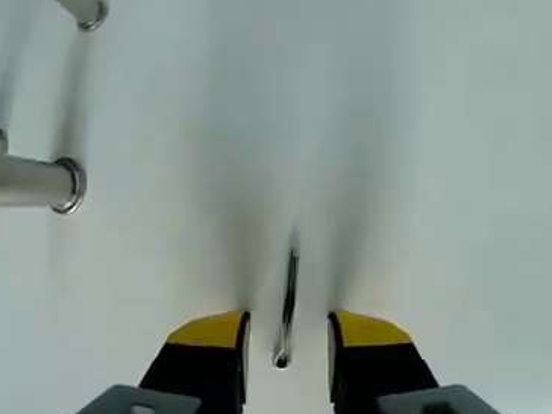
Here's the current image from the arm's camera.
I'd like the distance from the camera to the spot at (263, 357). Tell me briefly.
It's roughly 5.0 inches from the lens.
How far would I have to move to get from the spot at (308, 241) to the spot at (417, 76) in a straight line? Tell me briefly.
Roughly 3.4 inches.
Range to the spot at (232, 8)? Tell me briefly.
Depth: 4.9 inches.
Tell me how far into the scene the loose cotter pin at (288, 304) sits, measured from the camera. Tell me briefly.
I'd estimate 5.0 inches.
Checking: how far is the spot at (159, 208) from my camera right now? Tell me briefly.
About 5.0 inches.
